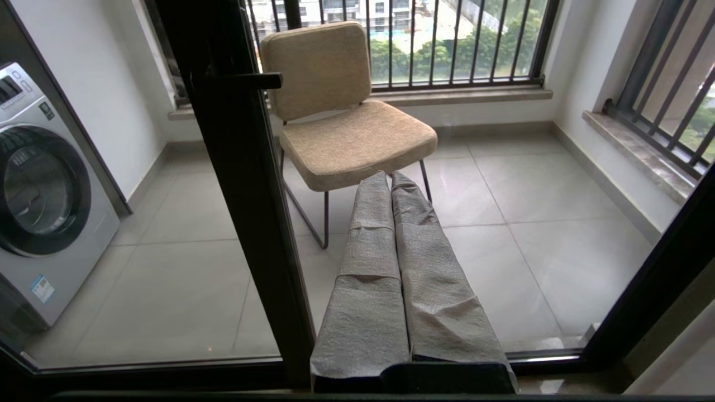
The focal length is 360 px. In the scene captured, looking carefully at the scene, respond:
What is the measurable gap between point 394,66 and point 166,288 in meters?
1.794

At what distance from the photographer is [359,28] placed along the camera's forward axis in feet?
5.870

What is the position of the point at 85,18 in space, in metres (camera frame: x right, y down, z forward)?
(-1.309, -0.911, 1.702)

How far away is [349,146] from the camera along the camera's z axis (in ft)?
5.309

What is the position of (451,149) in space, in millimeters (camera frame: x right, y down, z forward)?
(597, -379, 2340)

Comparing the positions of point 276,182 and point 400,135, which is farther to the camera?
point 400,135

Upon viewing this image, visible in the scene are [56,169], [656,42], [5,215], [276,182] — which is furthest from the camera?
[656,42]

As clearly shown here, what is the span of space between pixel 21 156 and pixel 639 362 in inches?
81.57

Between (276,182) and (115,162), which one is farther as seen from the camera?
(115,162)

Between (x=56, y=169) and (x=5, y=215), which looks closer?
(x=5, y=215)

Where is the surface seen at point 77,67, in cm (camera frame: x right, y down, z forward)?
(-128.4, -64.1, 162.4)

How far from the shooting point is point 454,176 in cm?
211.9

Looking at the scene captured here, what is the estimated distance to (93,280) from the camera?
1609 mm

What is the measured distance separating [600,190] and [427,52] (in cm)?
127.9

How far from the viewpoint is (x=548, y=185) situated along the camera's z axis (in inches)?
79.31

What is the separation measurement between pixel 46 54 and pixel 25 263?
0.843 m

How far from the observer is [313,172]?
4.740 feet

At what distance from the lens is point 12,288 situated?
1245 mm

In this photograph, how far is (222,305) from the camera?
4.865 ft

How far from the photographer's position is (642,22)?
1735 millimetres

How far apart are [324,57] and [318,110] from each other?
0.261 metres

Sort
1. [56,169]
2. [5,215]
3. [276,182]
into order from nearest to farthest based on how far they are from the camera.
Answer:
[276,182]
[5,215]
[56,169]

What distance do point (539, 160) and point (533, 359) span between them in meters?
1.398
